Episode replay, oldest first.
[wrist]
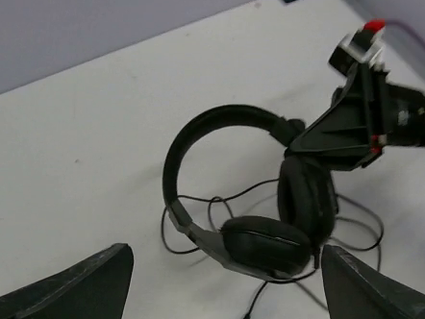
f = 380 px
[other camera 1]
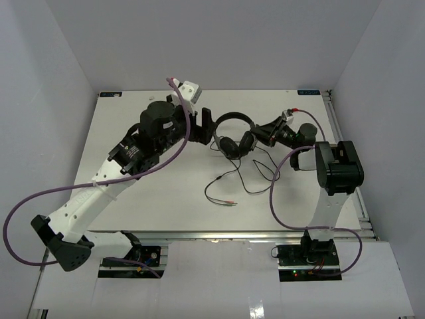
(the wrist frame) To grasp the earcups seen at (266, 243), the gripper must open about five centimetres.
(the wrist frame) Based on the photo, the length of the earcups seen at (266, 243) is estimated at eight centimetres.
